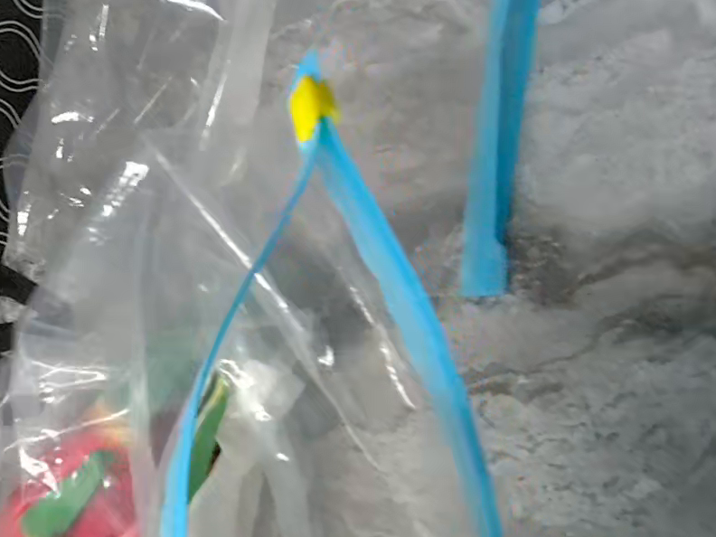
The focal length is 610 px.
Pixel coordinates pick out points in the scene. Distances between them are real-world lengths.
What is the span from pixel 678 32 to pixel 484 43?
6.3 centimetres

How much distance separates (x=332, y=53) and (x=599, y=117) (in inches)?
5.23

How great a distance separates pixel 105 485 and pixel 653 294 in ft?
0.566

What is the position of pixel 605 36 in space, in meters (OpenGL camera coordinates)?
(0.072, 0.066, -0.229)

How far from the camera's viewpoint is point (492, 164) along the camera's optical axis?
0.228 metres

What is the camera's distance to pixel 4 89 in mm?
584

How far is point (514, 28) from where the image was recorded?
24.5cm

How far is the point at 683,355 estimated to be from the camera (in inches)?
7.21

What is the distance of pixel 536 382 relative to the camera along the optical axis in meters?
0.200

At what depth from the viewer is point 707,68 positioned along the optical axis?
208 millimetres

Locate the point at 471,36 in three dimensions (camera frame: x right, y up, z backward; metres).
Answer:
(0.038, 0.080, -0.261)

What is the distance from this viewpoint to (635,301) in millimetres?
194

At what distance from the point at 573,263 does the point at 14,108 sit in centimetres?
59.1

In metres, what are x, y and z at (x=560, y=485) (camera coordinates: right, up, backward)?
(0.054, -0.058, -0.186)

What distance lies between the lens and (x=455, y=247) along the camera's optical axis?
23.2cm

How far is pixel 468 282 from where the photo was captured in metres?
0.223
